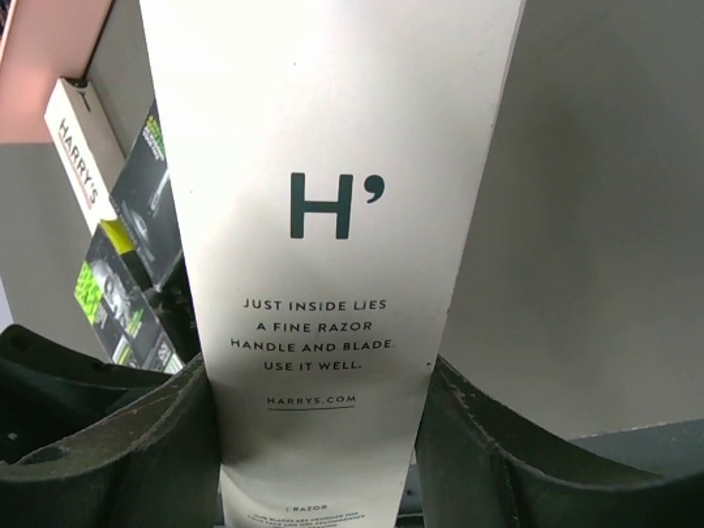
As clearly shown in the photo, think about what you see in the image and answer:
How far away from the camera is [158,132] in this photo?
1.197ft

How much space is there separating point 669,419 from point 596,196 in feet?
0.353

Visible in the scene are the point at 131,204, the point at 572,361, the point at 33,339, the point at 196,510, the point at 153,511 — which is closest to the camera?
the point at 153,511

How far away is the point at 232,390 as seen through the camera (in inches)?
4.39

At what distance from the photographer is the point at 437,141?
89mm

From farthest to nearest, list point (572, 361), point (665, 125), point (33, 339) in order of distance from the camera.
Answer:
point (572, 361) → point (665, 125) → point (33, 339)

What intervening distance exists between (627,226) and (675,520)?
0.728ft

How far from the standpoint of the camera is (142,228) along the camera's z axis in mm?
395

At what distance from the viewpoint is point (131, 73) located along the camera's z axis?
0.474 metres

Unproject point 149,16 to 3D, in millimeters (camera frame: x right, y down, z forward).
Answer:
(-30, -36, 75)

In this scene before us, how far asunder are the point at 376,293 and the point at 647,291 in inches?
7.25

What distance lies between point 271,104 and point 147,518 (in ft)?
0.219

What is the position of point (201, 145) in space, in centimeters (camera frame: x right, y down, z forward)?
(-2.5, -2.0, 8.5)

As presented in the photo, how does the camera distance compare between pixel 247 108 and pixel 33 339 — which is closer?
pixel 247 108

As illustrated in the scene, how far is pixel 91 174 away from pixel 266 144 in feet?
1.507

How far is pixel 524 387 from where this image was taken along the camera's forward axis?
27.3 cm

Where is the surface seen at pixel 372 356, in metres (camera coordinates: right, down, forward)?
(0.004, 0.020, 0.110)

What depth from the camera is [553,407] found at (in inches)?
10.41

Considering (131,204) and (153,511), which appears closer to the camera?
(153,511)

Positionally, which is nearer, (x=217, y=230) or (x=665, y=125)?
(x=217, y=230)

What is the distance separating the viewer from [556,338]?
0.855ft

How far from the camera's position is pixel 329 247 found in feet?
0.311

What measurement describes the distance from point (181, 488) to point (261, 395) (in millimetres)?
26
